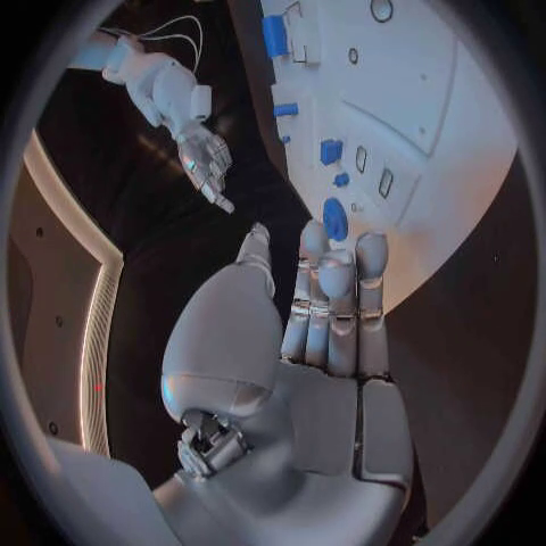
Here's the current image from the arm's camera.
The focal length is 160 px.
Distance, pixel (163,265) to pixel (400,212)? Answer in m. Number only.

1.207

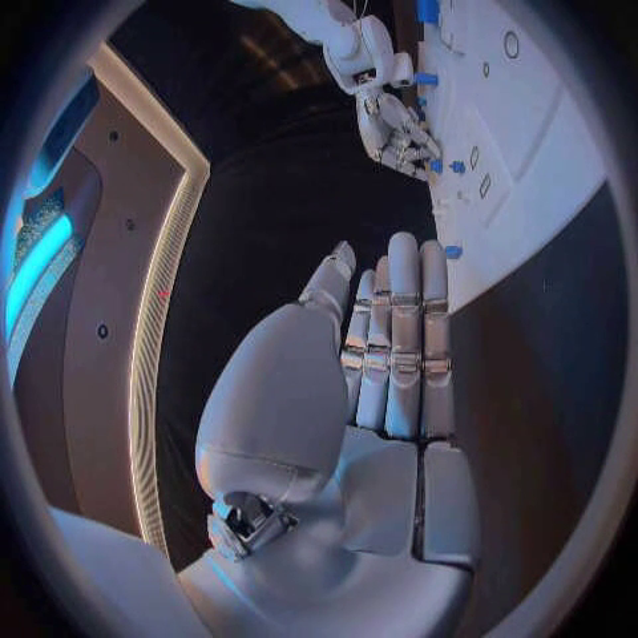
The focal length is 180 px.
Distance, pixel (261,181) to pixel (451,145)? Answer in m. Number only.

1.119

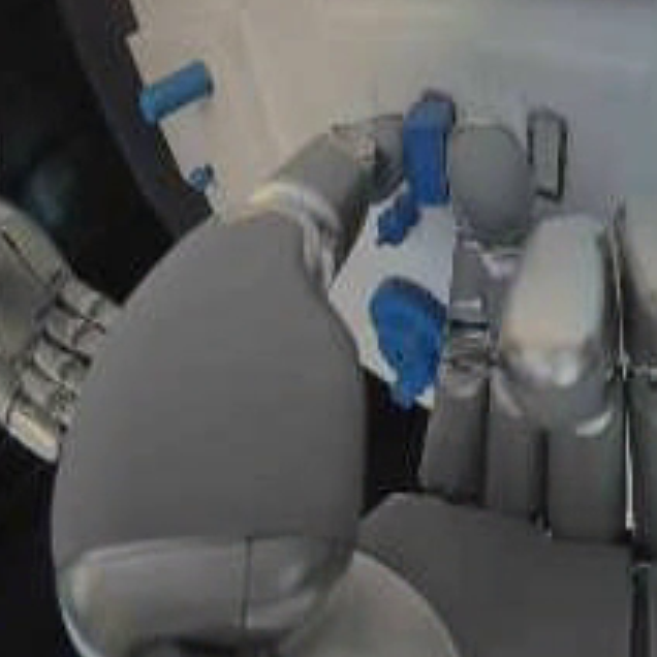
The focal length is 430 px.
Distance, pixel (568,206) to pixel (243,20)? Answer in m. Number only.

0.160

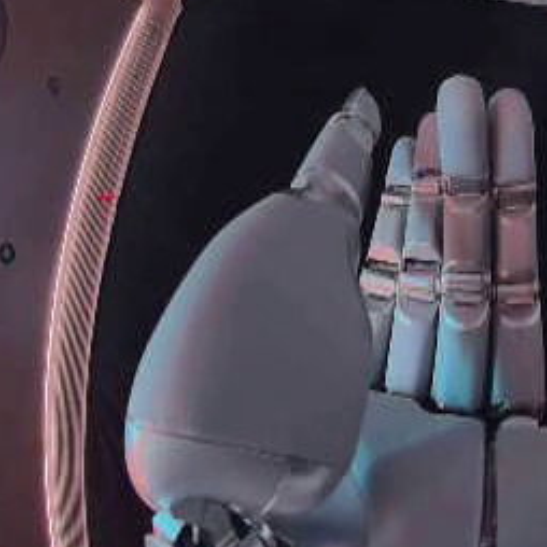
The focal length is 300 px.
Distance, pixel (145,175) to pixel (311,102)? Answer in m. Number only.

0.851

